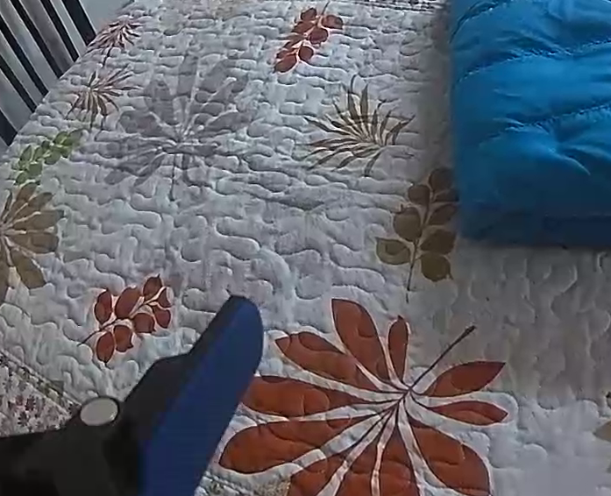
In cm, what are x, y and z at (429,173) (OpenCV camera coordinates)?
(9.3, -5.6, 39.5)

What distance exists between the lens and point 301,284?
37.6 centimetres

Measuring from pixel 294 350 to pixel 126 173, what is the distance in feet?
0.784

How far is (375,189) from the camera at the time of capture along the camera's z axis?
399 millimetres

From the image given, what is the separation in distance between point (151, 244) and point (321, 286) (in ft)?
0.490

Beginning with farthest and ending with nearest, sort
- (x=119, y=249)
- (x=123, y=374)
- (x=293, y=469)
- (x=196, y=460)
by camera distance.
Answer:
(x=119, y=249) > (x=123, y=374) > (x=293, y=469) > (x=196, y=460)

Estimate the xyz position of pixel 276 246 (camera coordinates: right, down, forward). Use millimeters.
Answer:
(-21, -1, 394)

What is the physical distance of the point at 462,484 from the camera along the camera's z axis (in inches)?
11.07

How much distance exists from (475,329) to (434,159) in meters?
0.140

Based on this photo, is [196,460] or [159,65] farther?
[159,65]

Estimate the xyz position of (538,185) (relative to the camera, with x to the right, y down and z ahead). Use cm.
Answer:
(13.4, -3.5, 29.1)

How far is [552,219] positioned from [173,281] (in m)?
0.274

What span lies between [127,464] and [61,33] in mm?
1177

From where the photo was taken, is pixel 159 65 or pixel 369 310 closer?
pixel 369 310

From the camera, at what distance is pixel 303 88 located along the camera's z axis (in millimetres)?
473

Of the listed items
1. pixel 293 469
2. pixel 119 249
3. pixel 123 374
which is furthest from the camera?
pixel 119 249

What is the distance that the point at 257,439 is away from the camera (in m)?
0.326

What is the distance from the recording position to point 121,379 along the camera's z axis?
372 mm

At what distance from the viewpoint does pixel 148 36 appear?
0.586 metres

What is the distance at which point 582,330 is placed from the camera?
30.5cm

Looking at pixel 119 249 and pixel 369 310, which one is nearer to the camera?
pixel 369 310

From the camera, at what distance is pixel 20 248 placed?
0.465 m

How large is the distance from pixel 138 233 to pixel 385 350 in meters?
0.225
